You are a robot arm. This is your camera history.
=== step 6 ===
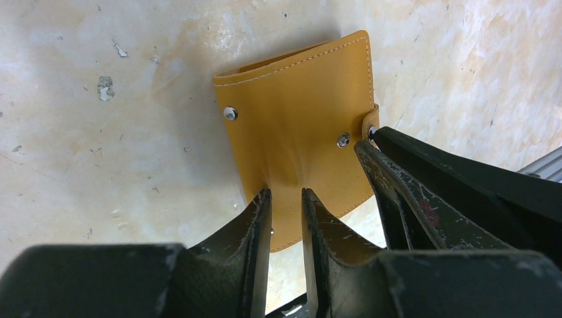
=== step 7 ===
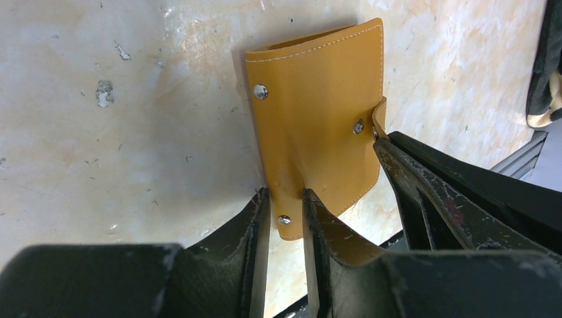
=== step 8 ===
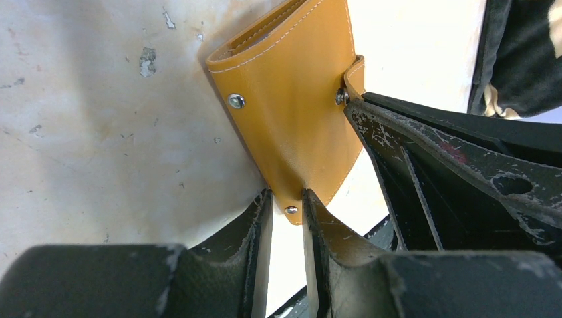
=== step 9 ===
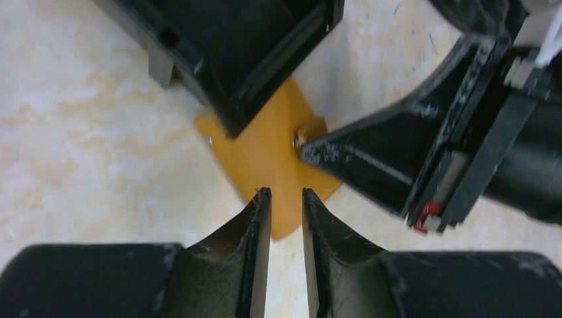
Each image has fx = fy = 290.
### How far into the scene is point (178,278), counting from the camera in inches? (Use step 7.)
about 1.7 inches

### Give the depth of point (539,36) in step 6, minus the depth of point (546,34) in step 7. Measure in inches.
-2.2 inches

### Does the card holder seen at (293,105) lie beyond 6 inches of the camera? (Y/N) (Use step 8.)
N

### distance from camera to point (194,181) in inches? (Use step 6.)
about 5.4 inches

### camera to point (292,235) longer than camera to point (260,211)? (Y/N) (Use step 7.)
Y

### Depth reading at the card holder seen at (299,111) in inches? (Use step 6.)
about 5.4 inches

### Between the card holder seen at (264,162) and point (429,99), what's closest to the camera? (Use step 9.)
point (429,99)

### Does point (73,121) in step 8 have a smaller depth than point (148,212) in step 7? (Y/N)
Y

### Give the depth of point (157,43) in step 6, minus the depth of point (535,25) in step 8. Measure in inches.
-9.1 inches

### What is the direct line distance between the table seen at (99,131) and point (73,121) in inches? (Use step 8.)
about 0.3 inches

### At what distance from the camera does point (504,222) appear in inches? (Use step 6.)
about 3.9 inches

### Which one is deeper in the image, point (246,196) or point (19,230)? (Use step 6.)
point (246,196)

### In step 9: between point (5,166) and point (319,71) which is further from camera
point (319,71)

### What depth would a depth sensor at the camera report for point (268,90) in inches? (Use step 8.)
about 4.3 inches

